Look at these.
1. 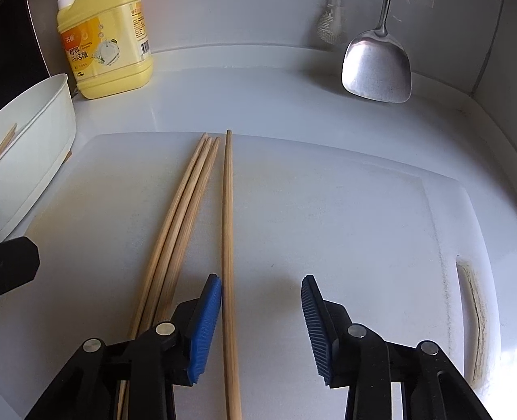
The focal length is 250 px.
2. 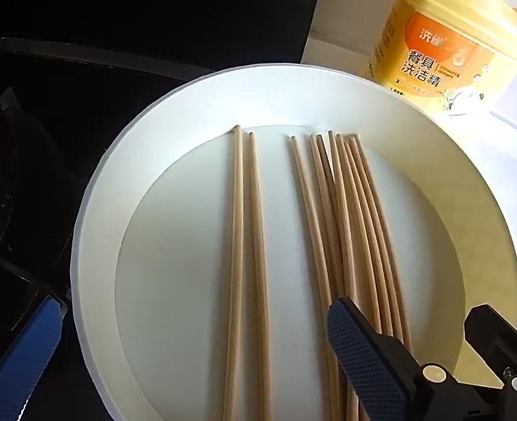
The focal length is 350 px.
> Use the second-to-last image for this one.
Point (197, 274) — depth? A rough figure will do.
around 13 centimetres
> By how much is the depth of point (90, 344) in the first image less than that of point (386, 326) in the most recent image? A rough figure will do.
16 centimetres
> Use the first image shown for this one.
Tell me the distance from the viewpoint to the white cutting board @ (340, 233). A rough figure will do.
around 15 centimetres
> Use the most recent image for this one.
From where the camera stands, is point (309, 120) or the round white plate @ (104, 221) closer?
the round white plate @ (104, 221)
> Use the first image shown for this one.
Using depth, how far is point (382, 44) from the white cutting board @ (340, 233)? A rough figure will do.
around 26 centimetres
